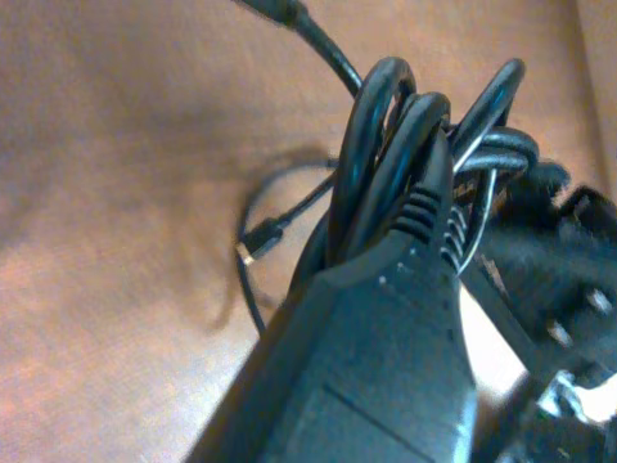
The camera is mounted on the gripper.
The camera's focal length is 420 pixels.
Relative to the camera, the spot at pixel (55, 61) sits at a depth of 215 mm.
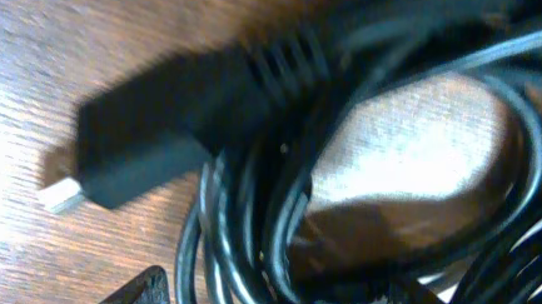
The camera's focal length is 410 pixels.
Relative to the camera, the spot at pixel (533, 278) sits at a depth of 112 mm.
